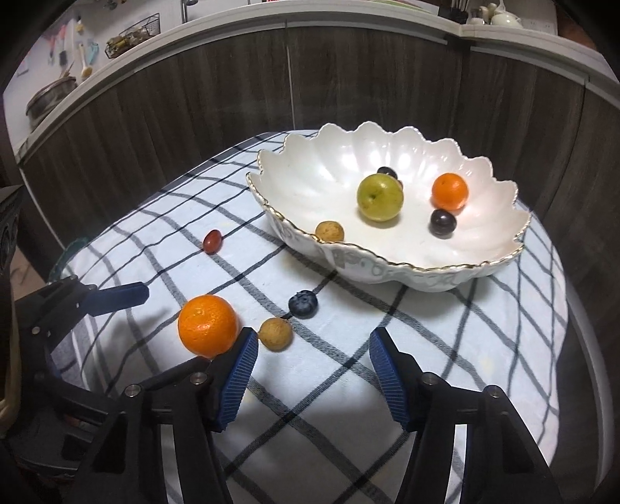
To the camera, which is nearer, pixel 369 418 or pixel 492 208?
pixel 369 418

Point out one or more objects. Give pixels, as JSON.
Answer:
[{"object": "pale ledge", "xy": [348, 23]}]

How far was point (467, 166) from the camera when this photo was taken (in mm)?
242

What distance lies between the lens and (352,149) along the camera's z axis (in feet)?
1.007

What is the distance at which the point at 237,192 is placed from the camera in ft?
0.996

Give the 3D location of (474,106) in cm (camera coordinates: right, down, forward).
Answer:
(39.3, -39.3, 38.1)

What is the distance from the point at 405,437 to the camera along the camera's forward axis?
0.111 m

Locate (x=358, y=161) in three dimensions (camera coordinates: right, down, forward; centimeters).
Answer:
(6.4, -15.0, 31.0)

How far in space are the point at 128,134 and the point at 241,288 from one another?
65.0 cm

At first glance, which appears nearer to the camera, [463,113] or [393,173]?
[393,173]

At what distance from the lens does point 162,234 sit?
25.6cm

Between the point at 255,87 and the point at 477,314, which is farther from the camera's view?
the point at 255,87

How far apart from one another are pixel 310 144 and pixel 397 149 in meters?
0.125

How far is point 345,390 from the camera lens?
0.138m

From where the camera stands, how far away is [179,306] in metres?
0.186

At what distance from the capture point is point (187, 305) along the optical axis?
5.98 inches

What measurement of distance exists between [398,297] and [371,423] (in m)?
0.102

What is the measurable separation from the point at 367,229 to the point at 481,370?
168mm
